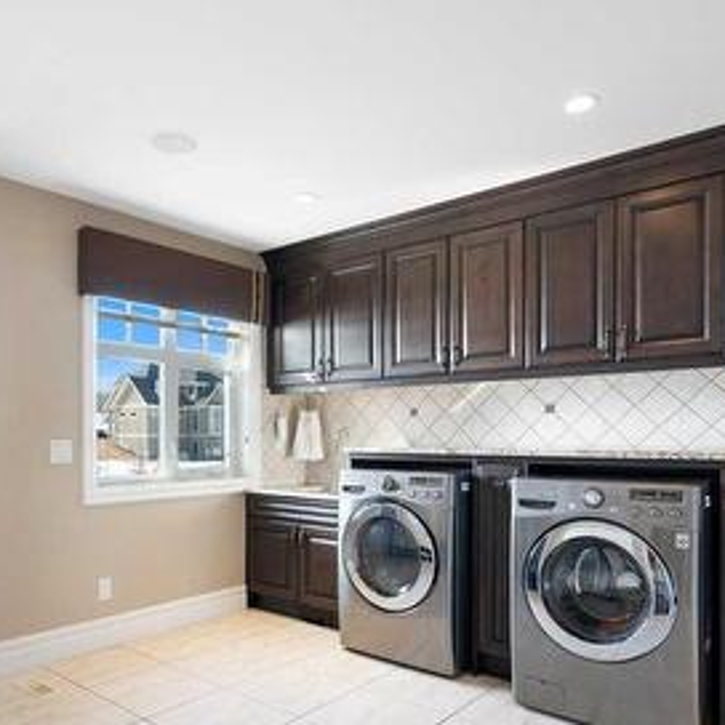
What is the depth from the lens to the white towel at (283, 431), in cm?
440.6
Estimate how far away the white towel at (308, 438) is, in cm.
434.0
